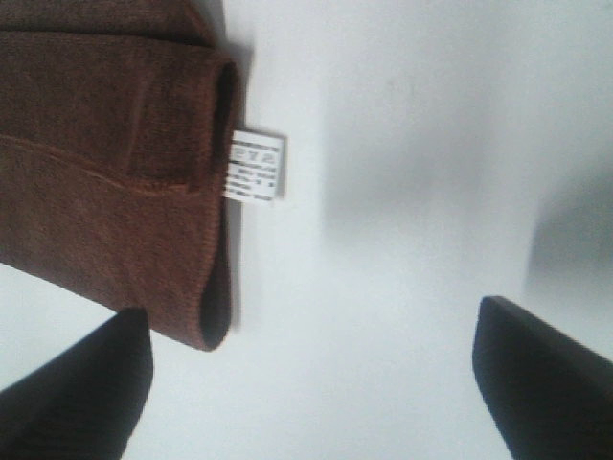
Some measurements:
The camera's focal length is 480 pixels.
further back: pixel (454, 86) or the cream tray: Not in this picture.
measured depth of the tag (cm): 18.1
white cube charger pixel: No white cube charger in view.
